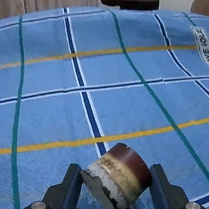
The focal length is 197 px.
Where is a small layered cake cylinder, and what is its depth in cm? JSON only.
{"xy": [118, 181], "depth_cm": 9.9}
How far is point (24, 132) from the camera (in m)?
0.176
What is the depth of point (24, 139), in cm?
17.0
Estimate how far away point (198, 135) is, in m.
0.183
